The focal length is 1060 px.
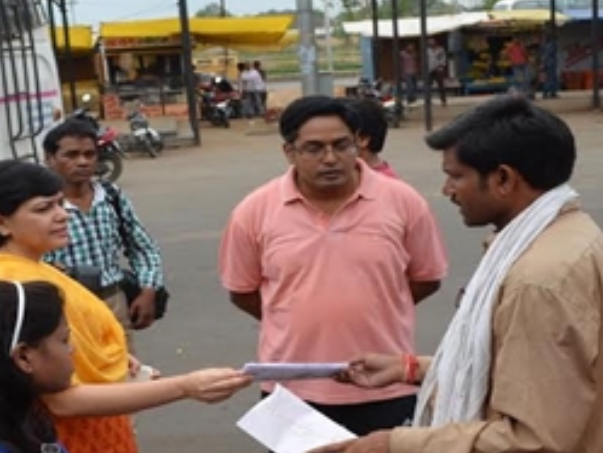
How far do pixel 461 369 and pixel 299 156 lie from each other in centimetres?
127

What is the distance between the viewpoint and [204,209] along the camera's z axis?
1312 cm

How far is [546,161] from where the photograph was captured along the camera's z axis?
2232 mm

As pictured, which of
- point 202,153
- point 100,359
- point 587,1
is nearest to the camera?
point 100,359

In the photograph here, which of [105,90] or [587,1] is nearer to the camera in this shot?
[105,90]

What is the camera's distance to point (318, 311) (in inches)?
129

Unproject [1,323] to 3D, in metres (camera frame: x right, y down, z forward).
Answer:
(-0.61, 0.20, 2.11)

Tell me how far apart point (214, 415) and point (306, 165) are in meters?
2.74

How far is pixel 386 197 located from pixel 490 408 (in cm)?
133

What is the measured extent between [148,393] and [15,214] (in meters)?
0.69

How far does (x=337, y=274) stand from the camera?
3.29 m

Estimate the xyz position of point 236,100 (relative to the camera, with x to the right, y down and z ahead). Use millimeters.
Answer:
(-1698, -3216, 27466)

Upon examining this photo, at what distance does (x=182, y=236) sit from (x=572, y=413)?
9341 millimetres

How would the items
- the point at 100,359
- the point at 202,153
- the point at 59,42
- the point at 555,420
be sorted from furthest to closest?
the point at 59,42
the point at 202,153
the point at 100,359
the point at 555,420

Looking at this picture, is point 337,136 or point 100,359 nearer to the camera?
point 100,359

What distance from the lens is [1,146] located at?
866cm

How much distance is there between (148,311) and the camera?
4378 mm

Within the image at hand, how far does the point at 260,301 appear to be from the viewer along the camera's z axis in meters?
3.64

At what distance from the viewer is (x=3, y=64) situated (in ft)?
28.9

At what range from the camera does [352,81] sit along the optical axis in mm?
38122

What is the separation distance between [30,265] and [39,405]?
575 millimetres

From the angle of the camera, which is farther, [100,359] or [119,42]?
[119,42]

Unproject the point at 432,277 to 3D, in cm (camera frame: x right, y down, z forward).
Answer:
(43, 17, 353)
